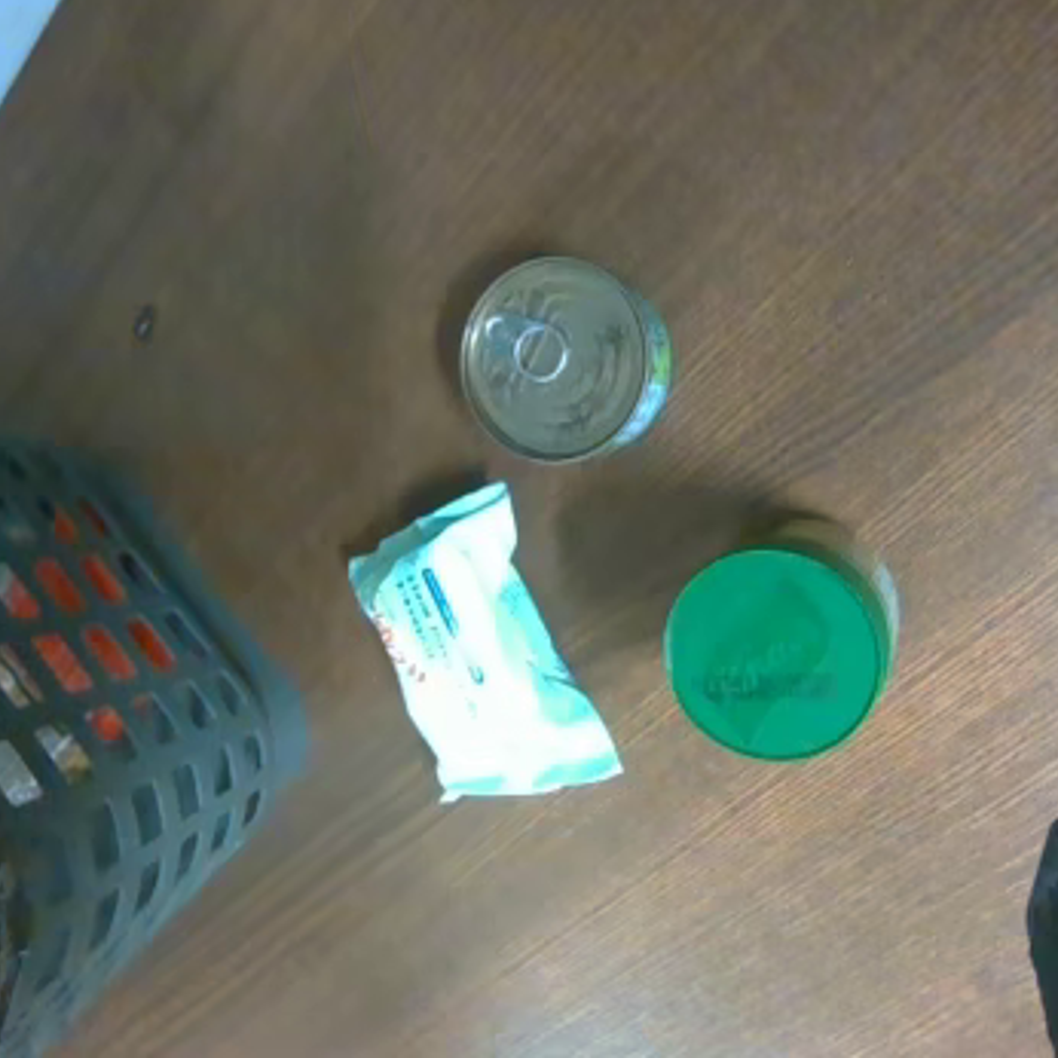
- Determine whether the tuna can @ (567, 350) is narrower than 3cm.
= no
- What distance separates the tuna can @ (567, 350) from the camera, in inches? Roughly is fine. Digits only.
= 14
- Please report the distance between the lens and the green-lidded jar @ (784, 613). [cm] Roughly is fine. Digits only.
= 30
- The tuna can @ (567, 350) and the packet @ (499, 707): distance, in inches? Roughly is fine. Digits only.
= 5
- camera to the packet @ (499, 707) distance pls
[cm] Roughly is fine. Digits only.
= 38
